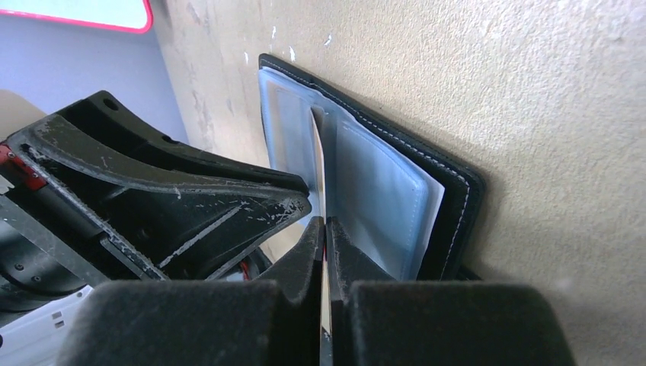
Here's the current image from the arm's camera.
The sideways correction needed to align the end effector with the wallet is 2.6 centimeters right.
